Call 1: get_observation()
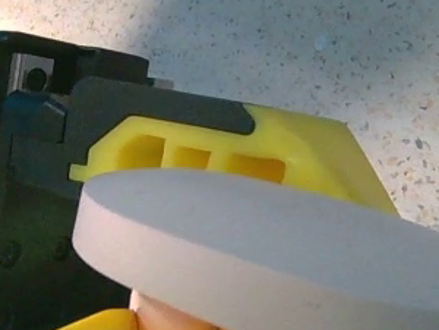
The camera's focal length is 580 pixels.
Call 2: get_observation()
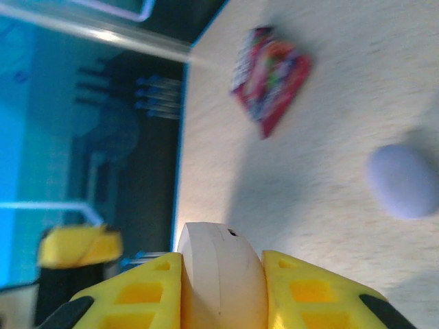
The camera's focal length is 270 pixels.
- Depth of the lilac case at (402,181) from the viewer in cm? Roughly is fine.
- 19 cm
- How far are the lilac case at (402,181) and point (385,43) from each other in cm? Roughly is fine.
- 13 cm
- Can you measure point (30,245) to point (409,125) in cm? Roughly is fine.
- 83 cm
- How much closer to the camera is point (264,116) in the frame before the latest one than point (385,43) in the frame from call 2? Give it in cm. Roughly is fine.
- 14 cm
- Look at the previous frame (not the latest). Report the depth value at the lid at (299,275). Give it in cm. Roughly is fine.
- 6 cm
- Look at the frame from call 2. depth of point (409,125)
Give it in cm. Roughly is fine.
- 22 cm
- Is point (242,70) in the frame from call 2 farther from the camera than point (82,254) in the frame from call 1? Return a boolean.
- True
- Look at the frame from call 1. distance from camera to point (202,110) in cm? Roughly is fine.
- 11 cm
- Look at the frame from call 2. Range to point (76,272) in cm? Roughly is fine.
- 23 cm
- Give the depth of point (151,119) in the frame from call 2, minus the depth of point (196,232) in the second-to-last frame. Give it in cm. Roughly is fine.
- 76 cm
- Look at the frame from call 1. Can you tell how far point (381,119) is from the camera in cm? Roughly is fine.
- 28 cm
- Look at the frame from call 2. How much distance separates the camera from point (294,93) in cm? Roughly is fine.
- 34 cm
